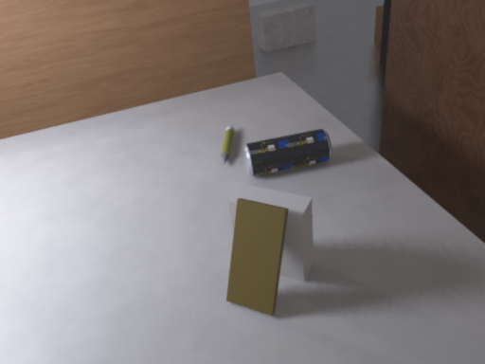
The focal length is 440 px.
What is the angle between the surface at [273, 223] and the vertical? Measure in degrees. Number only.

28

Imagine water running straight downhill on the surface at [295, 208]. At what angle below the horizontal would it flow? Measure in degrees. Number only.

0

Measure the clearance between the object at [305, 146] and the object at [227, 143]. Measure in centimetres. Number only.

3.5

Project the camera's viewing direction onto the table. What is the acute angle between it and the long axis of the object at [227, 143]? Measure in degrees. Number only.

8

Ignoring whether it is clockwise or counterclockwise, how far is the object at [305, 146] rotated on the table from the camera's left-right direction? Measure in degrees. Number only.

11

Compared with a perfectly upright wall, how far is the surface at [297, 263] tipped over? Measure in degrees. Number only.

0

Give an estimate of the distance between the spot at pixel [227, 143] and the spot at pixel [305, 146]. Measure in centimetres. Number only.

15.3

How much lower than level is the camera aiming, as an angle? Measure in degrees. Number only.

35

